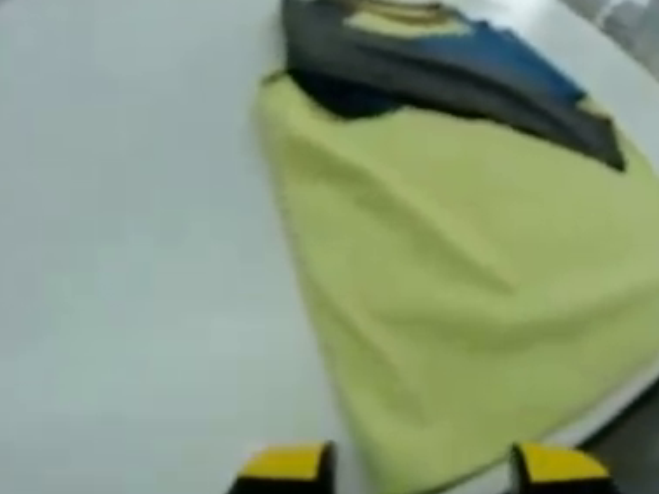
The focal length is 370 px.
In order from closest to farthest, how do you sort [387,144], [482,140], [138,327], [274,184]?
[138,327]
[274,184]
[387,144]
[482,140]

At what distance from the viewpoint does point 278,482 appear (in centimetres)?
8.0

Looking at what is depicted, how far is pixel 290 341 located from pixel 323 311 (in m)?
0.018

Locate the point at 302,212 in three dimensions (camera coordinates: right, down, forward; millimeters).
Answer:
(-13, -16, 174)

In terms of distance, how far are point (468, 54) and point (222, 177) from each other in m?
0.266

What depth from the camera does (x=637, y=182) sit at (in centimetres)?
25.0

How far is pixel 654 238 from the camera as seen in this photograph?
21.1 cm

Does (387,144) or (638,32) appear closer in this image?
(387,144)

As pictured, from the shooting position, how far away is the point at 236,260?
16.0 cm

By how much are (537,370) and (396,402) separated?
70 mm

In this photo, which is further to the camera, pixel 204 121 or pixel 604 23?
pixel 604 23

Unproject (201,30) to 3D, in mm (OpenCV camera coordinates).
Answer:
(-130, -199, 289)

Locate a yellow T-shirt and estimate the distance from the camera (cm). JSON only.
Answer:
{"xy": [475, 257], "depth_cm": 17.1}

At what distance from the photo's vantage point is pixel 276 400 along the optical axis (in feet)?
0.422

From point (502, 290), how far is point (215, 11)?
14.73 inches

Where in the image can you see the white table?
[56, 231]

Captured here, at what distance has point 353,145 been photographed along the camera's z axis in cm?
20.1

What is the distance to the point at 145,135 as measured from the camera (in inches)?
7.93

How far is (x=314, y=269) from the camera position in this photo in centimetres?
15.9
